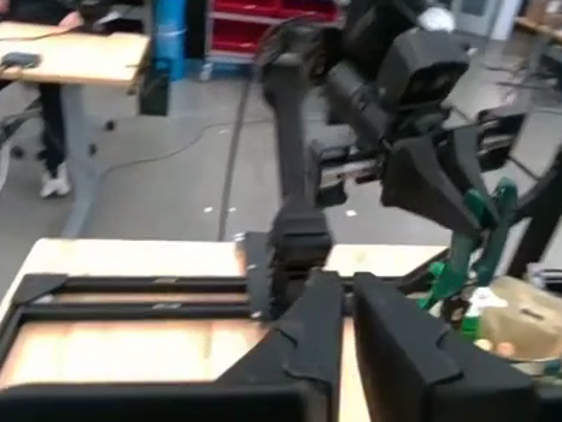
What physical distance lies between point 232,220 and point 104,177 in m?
0.794

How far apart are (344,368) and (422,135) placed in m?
0.388

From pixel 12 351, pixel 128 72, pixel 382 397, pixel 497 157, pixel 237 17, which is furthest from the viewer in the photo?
pixel 237 17

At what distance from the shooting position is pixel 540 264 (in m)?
0.687

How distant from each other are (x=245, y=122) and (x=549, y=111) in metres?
3.341

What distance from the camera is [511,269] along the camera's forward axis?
696 millimetres

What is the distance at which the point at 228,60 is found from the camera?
4276 mm

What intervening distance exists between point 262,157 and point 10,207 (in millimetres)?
1443

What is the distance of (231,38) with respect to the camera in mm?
4215

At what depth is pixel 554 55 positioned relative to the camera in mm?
4973

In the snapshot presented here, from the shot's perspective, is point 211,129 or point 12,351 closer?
point 12,351

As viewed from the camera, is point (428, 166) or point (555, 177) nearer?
point (428, 166)

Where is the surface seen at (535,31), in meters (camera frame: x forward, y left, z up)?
(5.106, -2.937, 2.064)

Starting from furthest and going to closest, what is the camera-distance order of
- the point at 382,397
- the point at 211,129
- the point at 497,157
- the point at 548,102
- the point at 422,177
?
the point at 548,102
the point at 211,129
the point at 497,157
the point at 422,177
the point at 382,397

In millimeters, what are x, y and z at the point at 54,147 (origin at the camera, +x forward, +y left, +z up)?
(2292, 1101, 306)

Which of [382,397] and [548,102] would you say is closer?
[382,397]

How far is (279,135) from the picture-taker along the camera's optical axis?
0.656 m

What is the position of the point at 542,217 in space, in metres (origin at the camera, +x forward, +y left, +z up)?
(0.637, -0.378, -0.009)

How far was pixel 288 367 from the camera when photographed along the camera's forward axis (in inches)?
2.47

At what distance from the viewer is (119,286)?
677 millimetres

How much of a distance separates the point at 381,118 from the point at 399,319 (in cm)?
28.6

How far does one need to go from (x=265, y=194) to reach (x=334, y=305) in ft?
8.384

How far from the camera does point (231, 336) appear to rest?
643 mm
